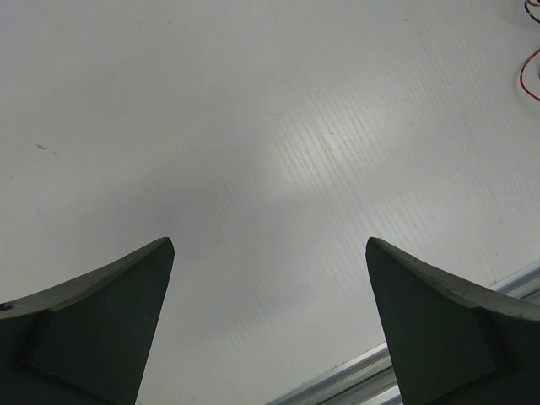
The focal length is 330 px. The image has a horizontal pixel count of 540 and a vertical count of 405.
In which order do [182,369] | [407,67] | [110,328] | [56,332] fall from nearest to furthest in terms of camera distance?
[56,332], [110,328], [407,67], [182,369]

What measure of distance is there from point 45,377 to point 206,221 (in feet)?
0.631

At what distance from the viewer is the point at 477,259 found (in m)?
0.263

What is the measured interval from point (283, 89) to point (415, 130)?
0.357 ft

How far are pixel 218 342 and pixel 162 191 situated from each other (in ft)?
0.439

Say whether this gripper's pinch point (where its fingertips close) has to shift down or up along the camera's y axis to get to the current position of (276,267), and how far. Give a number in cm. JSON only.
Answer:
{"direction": "down", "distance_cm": 2.7}

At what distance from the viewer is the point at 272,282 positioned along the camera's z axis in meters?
0.265

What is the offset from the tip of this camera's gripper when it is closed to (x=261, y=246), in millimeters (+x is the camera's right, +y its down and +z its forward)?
(2, 9, 111)

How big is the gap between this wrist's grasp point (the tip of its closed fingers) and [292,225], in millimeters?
112

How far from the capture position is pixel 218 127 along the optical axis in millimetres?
248

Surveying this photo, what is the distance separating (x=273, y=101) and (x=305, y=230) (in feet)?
0.340

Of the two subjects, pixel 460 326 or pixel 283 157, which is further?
pixel 283 157

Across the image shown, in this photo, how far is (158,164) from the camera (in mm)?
251

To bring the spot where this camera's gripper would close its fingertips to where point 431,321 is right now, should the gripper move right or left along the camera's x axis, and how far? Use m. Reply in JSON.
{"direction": "right", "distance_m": 0.048}

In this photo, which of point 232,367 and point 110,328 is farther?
point 232,367

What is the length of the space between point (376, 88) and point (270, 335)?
0.712ft

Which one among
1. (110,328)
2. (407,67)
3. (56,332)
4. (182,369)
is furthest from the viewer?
(182,369)

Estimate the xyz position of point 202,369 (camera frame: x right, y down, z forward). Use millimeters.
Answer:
(-50, 132, 275)

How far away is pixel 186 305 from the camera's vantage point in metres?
0.267

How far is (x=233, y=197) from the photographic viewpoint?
255mm

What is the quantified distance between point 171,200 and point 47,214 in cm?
9.9

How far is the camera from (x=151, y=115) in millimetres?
246

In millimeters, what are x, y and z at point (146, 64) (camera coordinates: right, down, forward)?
(-87, -113, 241)

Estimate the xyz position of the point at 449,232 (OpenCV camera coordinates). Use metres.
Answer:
(0.155, 0.015, 0.259)

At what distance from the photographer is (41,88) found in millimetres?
243

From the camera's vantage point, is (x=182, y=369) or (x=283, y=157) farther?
(x=182, y=369)

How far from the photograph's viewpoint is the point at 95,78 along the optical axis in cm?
24.2
